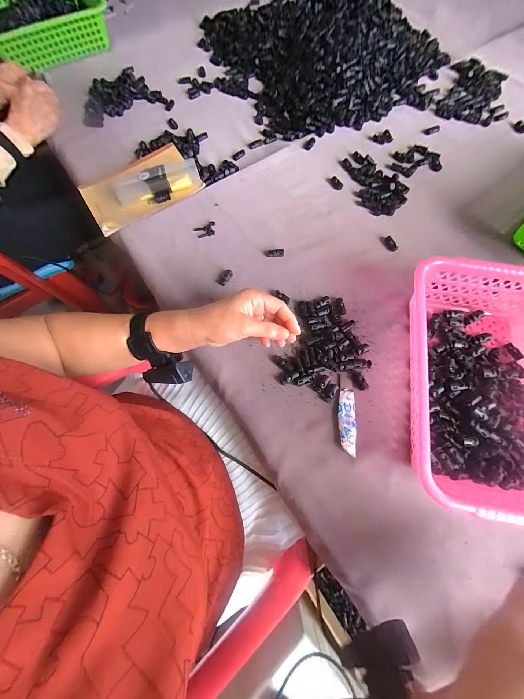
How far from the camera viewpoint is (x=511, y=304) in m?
0.397

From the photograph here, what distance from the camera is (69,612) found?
15.7 centimetres

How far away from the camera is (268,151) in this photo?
1.822 feet

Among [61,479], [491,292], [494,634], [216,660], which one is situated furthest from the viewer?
[491,292]

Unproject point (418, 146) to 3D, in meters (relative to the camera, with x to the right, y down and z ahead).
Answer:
(0.319, -0.413, 0.530)

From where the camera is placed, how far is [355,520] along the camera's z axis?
32.4 centimetres

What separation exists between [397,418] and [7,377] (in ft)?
1.422

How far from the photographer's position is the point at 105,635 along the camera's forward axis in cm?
15.6

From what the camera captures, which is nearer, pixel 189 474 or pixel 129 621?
pixel 129 621

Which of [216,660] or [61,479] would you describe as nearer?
[61,479]

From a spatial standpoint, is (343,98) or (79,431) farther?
(343,98)

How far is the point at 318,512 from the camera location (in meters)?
0.324

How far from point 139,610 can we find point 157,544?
0.116 ft

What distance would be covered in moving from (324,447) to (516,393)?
11.10 inches

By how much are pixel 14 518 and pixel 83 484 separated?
4.0 centimetres

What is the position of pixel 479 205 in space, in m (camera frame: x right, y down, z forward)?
(0.416, -0.276, 0.498)

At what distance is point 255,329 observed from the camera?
1.040 feet

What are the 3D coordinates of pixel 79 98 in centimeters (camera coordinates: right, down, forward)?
(-42.8, -58.7, 61.0)

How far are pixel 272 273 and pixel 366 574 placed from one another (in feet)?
1.409

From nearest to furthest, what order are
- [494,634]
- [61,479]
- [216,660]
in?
1. [61,479]
2. [494,634]
3. [216,660]

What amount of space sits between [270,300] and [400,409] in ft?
0.793

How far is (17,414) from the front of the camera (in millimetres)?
190

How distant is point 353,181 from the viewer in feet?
1.680
